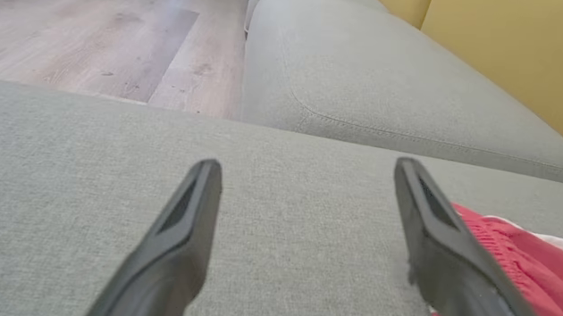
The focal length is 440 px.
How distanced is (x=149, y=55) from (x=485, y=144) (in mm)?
1238

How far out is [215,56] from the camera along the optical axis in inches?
68.32

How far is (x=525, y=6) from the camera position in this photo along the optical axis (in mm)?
1039

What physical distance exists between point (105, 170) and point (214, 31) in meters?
1.843

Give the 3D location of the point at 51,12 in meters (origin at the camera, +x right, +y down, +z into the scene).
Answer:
(-0.884, -0.560, 1.692)

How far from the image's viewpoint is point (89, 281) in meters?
0.215

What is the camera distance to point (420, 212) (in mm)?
88

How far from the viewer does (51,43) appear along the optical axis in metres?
1.444

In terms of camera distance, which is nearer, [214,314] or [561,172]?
[214,314]

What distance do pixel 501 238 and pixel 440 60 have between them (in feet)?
2.814

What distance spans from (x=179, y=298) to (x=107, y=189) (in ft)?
0.712

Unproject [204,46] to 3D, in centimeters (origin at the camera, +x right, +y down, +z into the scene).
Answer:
(-31.5, -45.7, 179.5)

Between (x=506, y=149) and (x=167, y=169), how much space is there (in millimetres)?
550

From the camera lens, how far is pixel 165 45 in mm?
1701

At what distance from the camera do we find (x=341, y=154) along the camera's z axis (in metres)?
0.414

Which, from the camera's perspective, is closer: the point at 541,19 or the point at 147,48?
the point at 541,19

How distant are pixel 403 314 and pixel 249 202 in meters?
0.119

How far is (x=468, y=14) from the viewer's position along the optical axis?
1299 mm

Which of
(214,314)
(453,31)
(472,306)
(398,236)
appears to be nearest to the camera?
(472,306)

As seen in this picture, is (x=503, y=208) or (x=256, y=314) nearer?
(x=256, y=314)

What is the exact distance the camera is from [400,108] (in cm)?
65.4

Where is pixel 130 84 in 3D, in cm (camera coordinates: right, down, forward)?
(-44.7, -22.1, 131.9)

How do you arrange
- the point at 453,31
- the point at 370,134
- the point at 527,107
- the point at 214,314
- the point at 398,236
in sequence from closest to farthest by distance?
the point at 214,314
the point at 398,236
the point at 370,134
the point at 527,107
the point at 453,31
